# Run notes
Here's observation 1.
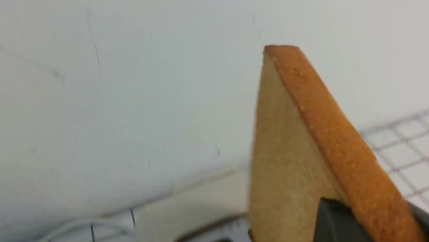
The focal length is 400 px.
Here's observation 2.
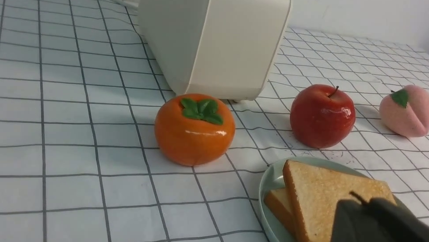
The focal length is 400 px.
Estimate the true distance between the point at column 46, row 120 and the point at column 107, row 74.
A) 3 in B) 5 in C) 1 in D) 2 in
B
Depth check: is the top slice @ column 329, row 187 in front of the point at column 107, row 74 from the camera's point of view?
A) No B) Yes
B
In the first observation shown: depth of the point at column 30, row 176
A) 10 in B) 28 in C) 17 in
C
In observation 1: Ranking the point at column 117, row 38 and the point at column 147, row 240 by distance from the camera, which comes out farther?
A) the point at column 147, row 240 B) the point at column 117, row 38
B
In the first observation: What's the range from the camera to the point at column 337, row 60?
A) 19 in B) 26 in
A
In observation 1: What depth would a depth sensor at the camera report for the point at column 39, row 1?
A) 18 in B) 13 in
B
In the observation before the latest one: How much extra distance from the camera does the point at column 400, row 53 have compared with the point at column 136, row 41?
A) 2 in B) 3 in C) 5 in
C
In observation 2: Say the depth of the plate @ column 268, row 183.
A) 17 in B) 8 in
A
